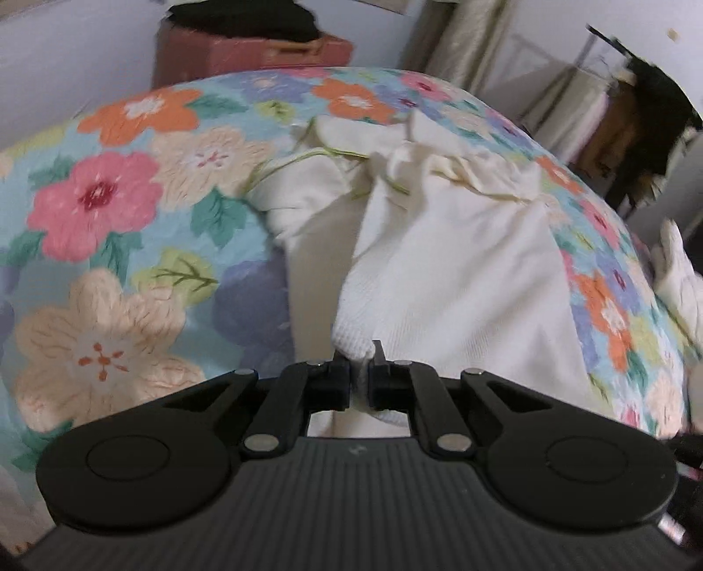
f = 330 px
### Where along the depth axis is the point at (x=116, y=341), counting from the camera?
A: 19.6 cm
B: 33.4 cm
A

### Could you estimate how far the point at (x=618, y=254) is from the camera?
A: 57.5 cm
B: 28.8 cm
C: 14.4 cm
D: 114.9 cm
A

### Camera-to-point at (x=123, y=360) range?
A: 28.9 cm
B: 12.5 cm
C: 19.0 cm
C

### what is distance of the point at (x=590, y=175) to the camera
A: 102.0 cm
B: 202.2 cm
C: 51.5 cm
A

